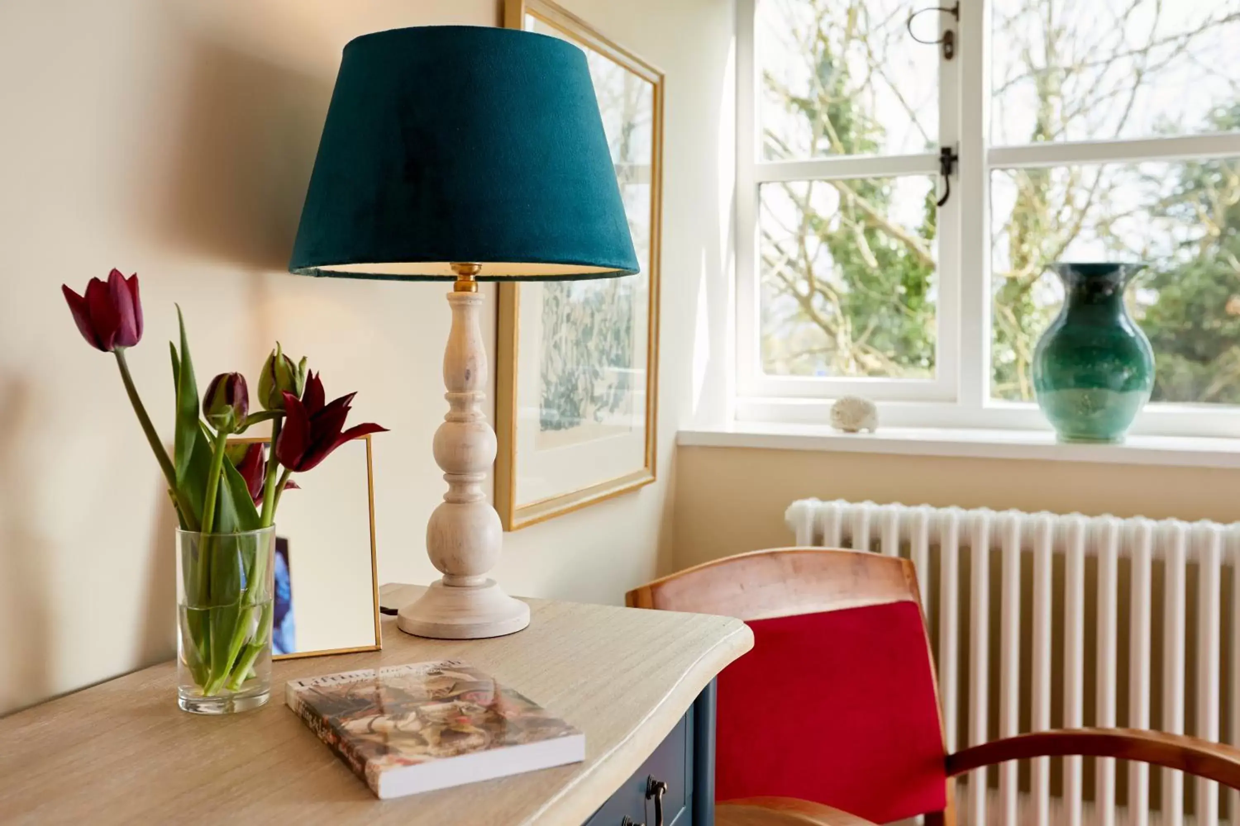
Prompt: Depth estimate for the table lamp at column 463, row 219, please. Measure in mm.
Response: 1508 mm from the camera.

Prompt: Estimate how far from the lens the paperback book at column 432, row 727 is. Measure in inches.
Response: It's roughly 52.1 in from the lens.

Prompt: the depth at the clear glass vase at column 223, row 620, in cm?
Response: 139.7 cm or so.

